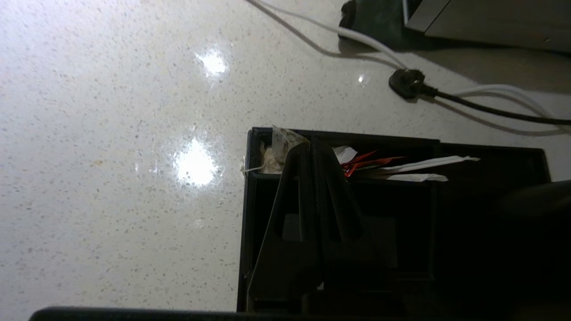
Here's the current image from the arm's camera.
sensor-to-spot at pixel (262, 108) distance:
33 cm
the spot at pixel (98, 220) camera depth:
28 cm
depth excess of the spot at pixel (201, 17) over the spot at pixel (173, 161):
5 cm
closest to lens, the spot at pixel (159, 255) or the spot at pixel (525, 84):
The spot at pixel (159, 255)
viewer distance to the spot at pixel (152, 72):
33 cm
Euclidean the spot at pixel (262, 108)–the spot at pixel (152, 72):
13 cm
